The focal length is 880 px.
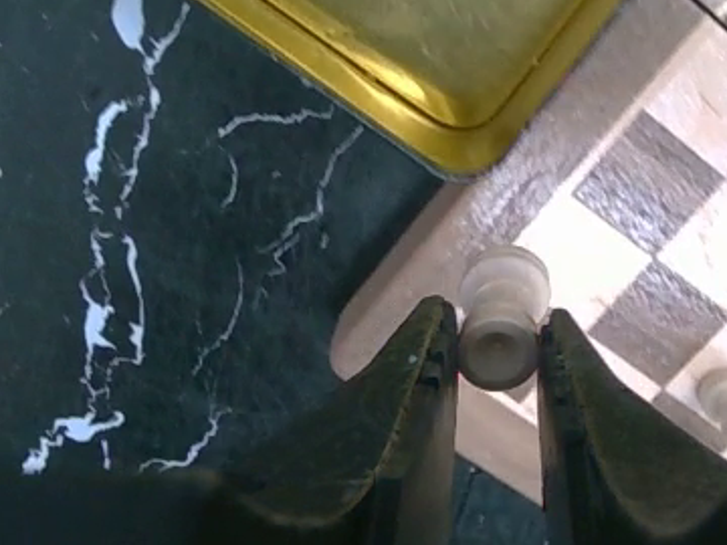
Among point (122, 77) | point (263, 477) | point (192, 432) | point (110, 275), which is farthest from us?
point (192, 432)

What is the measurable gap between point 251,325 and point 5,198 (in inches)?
3.17

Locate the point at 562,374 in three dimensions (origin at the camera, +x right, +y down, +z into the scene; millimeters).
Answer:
(24, 12, 105)

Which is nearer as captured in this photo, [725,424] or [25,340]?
[725,424]

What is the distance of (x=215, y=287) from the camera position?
28.0 centimetres

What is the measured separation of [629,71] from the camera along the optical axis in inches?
8.42

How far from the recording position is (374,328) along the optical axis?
0.845 ft

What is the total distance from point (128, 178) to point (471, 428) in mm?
125

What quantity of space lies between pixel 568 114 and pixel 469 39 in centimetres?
3.7

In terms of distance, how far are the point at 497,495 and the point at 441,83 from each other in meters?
0.144

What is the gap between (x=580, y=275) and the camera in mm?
239

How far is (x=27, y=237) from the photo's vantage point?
0.280 meters

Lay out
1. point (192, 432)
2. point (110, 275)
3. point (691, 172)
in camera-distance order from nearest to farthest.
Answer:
point (691, 172) < point (110, 275) < point (192, 432)

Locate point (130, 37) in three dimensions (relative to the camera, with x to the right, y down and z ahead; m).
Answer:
(-0.063, -0.066, 0.252)

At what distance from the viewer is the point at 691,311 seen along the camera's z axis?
0.785ft

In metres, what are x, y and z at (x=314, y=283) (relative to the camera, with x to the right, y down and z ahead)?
(-0.014, 0.003, 0.276)

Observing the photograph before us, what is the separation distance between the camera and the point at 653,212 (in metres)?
0.229

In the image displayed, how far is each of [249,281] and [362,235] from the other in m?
0.038

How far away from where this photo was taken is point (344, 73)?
9.31 inches

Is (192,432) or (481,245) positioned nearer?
(481,245)

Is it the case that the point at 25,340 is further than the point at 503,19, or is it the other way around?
the point at 25,340

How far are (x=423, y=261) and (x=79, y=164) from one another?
10.6 cm

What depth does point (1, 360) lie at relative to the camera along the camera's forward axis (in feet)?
0.981
